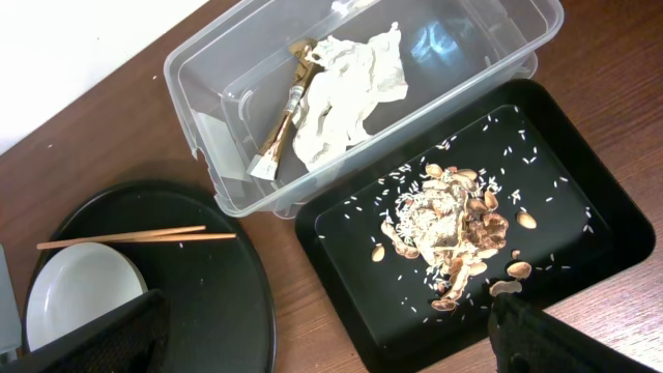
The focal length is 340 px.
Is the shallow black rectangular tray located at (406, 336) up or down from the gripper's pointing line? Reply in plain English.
To aim directly at the shallow black rectangular tray located at (406, 336), the end effector must shift, in its own frame, down.
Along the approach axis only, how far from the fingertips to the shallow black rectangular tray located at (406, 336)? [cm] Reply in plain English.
The forward offset of the shallow black rectangular tray located at (406, 336) from the gripper's fingertips along the gripper's pointing direction is 17.7cm.
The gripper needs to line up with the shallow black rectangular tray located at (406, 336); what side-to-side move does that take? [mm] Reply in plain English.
For the fingers to line up with the shallow black rectangular tray located at (406, 336), the hand should shift 79mm to the right.
